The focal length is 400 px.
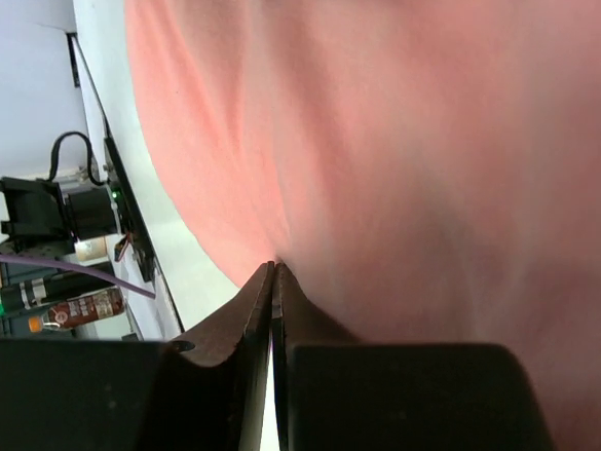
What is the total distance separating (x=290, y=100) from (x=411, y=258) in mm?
61

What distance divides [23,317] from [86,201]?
591 mm

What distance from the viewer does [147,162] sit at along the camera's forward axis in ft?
1.153

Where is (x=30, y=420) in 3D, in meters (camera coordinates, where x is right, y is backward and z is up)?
(-0.020, -0.029, -0.014)

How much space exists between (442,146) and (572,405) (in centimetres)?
5.7

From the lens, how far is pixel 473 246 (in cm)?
8.9

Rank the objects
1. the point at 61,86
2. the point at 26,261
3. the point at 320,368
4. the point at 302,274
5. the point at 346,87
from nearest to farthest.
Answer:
1. the point at 320,368
2. the point at 346,87
3. the point at 302,274
4. the point at 26,261
5. the point at 61,86

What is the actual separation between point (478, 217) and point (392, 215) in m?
0.023

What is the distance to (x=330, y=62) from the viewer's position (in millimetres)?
107

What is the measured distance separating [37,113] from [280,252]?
73.0 cm

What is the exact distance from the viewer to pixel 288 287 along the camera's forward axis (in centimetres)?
11.5

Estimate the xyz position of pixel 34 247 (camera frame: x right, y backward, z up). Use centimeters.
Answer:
(-29.3, -43.3, -2.4)

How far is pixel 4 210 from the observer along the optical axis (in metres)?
0.401

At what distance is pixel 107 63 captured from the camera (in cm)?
41.4

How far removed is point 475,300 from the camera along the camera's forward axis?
93 mm

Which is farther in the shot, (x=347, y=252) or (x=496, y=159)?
(x=347, y=252)

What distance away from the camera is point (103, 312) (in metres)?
0.891

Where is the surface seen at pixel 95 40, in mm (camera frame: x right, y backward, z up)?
(-236, -453, 212)

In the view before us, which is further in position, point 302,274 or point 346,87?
point 302,274

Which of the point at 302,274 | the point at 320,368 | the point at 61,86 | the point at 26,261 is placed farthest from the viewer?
the point at 61,86

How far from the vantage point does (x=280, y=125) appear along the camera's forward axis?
0.133 metres

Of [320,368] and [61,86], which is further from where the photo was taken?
[61,86]

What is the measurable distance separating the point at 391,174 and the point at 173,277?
1.009 feet
